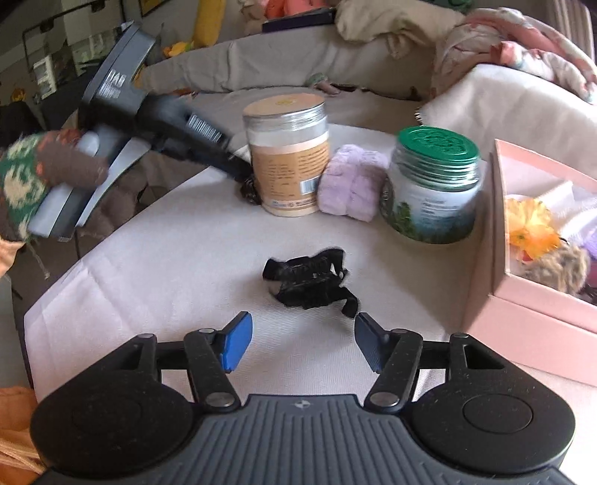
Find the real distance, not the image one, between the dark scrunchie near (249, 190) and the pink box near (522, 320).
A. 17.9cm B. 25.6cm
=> B.
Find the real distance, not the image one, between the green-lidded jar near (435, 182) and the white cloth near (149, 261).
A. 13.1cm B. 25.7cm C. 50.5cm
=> B.
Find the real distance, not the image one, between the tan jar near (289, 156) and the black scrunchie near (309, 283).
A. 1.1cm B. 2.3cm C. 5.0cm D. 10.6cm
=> D.
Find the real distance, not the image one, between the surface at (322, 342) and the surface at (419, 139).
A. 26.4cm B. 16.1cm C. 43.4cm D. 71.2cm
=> B.
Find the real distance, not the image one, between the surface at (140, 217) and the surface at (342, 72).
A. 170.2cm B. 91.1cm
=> B.
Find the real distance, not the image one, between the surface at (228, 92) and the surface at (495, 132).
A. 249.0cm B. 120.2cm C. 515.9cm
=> B.
